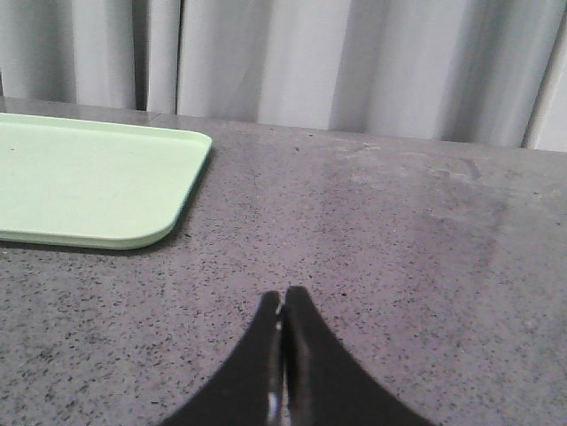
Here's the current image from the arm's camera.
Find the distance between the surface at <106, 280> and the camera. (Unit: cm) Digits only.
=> 26.8
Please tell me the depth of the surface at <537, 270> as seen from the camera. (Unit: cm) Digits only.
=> 32.8
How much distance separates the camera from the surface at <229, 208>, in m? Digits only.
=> 0.377
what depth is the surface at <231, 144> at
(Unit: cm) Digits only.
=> 54.6
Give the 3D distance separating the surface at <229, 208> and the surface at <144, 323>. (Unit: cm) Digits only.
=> 15.5
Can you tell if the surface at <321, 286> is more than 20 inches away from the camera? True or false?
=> False
